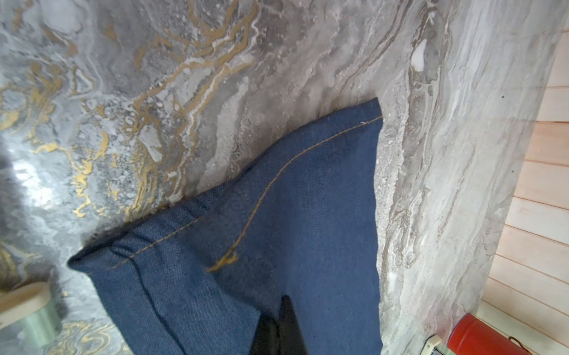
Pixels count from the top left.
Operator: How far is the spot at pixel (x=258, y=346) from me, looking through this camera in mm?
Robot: About 64 mm
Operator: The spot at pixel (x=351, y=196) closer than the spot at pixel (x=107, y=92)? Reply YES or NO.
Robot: NO
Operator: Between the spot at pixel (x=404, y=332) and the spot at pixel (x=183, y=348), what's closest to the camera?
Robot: The spot at pixel (x=183, y=348)
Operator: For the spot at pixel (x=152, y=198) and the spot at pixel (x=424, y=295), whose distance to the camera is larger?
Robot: The spot at pixel (x=424, y=295)
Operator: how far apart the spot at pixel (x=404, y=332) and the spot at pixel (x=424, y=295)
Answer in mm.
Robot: About 62 mm
